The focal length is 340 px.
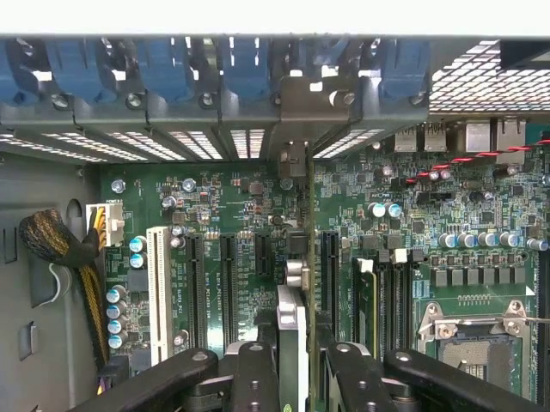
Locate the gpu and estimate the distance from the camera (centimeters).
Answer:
[293,323], 13.9 centimeters

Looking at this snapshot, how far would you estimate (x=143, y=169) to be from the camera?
0.665ft

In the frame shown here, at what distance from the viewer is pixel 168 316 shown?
0.20m

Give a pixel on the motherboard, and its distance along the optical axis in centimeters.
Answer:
(248, 215), 20.7 centimeters

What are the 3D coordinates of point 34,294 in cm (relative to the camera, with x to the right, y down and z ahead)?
(-10.7, 3.8, 15.0)

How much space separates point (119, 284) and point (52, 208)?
0.204 feet

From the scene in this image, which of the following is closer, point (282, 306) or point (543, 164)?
point (282, 306)

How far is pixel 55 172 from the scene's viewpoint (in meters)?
0.17

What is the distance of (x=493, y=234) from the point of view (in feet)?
0.68

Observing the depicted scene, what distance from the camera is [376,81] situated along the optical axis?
98 mm

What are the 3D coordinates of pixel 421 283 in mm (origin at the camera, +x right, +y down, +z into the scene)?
(94, 47, 215)

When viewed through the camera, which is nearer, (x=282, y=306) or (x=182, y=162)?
(x=282, y=306)

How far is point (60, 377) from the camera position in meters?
0.17

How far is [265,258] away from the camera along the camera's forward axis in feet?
0.68

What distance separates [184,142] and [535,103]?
0.554 ft

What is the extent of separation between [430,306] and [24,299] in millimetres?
221

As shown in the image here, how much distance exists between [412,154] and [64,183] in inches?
7.89

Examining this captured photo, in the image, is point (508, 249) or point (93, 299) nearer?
point (93, 299)

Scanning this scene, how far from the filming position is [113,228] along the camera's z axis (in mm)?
184
